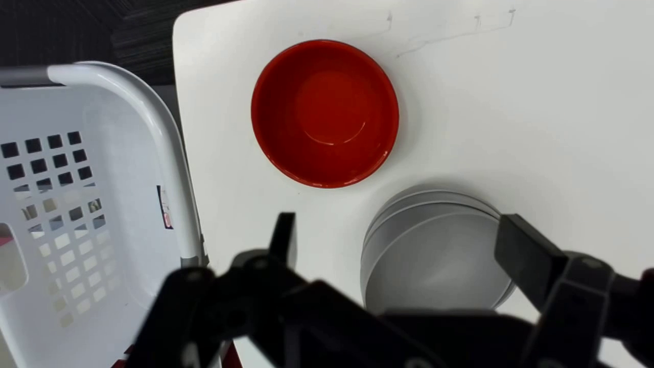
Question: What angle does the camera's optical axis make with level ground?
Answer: 64 deg.

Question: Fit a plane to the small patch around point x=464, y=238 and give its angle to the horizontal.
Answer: 9 deg.

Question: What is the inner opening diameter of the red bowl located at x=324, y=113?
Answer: 15.1 cm.

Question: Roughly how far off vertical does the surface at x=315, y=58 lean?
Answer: 28 deg.

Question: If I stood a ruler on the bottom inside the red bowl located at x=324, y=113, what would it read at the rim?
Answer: 5.2 cm.

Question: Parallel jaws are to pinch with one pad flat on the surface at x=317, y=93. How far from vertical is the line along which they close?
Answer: 2 deg.

